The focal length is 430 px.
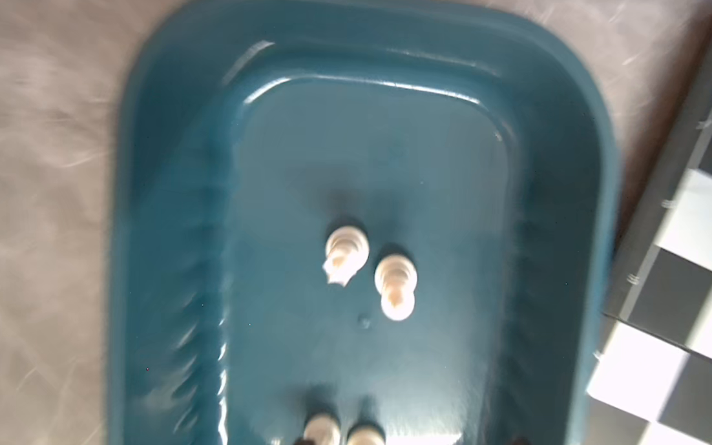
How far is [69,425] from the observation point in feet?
0.781

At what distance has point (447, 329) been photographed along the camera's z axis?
0.692ft

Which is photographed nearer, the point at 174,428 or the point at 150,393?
the point at 150,393

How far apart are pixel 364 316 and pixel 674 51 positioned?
0.631 ft

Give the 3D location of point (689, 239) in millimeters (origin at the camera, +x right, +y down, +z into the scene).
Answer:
(153, 8, 180)

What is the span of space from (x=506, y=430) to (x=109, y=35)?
0.815 feet

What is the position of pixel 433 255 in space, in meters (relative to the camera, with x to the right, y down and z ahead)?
(0.038, 0.015, 0.207)

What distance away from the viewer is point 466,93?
0.192 metres

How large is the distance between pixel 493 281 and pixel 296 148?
0.110 m

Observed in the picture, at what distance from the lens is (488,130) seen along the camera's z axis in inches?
7.72

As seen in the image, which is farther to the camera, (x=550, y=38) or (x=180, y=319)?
(x=180, y=319)

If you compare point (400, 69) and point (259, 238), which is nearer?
point (400, 69)

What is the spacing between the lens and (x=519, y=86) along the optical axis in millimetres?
165

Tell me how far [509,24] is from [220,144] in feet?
0.426

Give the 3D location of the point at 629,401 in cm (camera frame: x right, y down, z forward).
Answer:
(13.1, 8.0, 19.2)

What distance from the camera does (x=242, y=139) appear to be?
0.206 m

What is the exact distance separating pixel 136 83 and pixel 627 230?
19.9 centimetres

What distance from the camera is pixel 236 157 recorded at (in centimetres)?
20.7

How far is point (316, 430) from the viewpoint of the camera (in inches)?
8.53

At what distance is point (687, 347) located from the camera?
18.7cm

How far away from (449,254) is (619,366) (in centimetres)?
9.4
